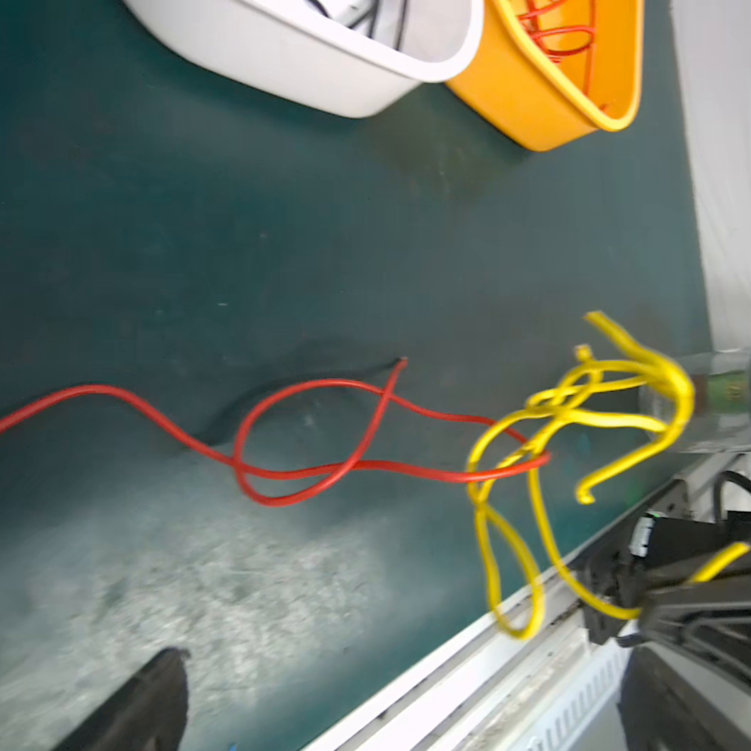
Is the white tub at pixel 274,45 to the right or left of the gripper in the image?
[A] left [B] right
[A]
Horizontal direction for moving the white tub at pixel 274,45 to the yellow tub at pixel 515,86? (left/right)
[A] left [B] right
[B]
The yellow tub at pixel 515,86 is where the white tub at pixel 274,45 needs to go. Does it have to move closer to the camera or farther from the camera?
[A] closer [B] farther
[B]
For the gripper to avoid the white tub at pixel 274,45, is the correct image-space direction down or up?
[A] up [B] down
[B]
